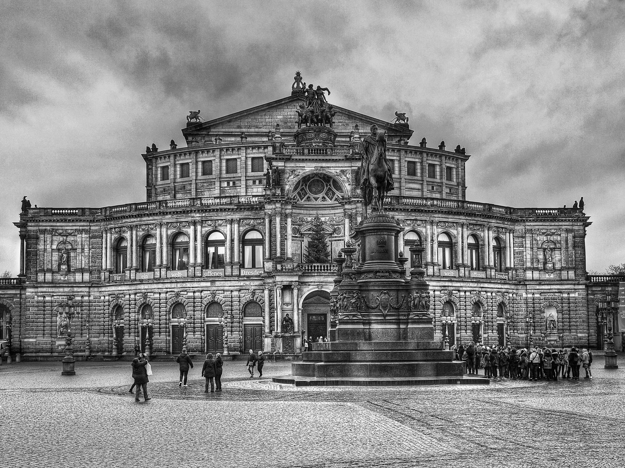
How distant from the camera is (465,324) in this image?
7742 cm

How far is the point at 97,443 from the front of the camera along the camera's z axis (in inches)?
709

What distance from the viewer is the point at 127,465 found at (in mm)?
15420

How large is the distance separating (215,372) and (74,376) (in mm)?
16400

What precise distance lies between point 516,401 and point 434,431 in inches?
313

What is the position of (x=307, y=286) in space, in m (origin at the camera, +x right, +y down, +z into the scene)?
(-0.43, 4.54, 72.62)

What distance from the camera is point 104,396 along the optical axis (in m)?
30.4

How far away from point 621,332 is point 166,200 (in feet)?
140

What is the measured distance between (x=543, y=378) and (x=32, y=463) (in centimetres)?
2905

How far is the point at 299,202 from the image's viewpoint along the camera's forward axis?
75.2m

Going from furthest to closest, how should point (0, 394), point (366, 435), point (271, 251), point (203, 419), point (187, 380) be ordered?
point (271, 251)
point (187, 380)
point (0, 394)
point (203, 419)
point (366, 435)

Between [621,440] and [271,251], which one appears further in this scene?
[271,251]

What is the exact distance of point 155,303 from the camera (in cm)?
7764

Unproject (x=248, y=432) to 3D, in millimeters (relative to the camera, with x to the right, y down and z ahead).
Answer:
(-1475, 4573, 19427)

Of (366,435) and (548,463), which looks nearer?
(548,463)

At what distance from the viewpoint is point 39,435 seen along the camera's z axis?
19.3m

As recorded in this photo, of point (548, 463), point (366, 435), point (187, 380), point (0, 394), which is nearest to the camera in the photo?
point (548, 463)

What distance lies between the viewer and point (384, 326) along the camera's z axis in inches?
1335

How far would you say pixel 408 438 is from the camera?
1806cm

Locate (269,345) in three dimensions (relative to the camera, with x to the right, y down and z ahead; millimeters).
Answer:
(-3651, 9542, 72037)

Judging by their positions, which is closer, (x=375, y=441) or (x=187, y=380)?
(x=375, y=441)

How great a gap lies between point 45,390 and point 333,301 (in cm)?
1241

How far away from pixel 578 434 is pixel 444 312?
58.8 m
